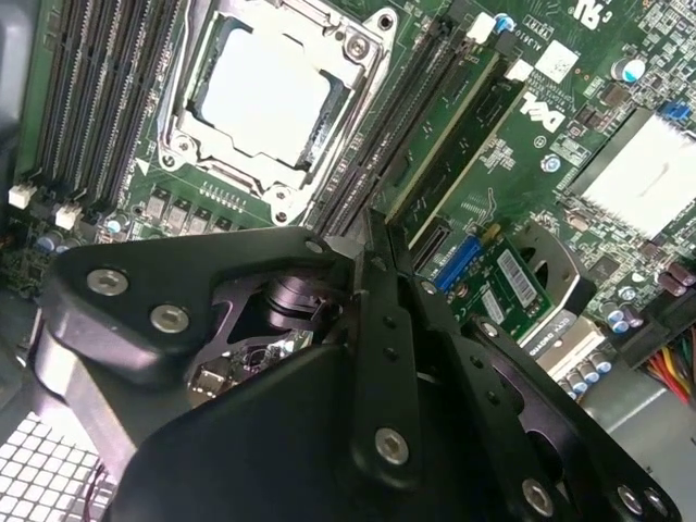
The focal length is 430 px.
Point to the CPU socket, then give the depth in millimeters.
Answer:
(273, 91), 171 millimeters

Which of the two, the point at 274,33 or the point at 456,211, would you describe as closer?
the point at 274,33

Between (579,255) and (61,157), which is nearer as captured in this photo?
(61,157)

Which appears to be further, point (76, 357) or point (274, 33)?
point (274, 33)

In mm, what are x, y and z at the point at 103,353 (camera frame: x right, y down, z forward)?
(-39, 15, 69)

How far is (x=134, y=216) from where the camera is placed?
0.21m

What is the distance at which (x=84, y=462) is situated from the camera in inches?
7.46

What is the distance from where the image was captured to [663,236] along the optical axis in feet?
0.68

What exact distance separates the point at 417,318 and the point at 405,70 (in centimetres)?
10.6

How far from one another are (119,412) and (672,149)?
210mm

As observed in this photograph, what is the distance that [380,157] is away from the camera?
189 mm

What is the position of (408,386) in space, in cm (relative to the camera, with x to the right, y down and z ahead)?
(1.1, 2.4, 7.9)

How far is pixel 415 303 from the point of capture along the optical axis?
0.398ft

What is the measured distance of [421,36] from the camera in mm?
166

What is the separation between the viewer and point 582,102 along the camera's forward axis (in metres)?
0.18

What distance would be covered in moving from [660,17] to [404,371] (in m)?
0.17

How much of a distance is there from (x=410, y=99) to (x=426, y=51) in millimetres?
19

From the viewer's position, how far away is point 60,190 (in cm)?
19.4
